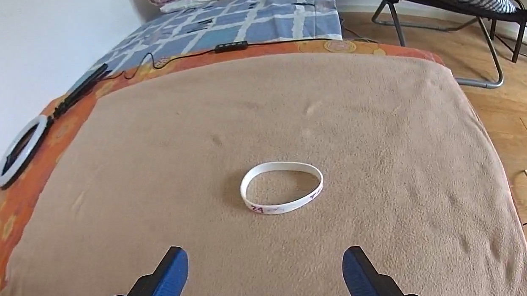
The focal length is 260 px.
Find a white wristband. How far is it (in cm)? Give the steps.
Pixel: (269, 166)
Opposite edges: (240, 190), (322, 185)
Apparent size = √((322 − 240)² + (190 − 185)²) = 82 px
Physical size ≈ 7.6 cm
Depth = focal length × physical size / apparent size = 260 × 7.6 / 82 = 24.1 cm
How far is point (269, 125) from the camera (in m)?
0.297
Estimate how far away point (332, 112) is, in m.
0.293
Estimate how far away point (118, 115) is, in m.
0.395
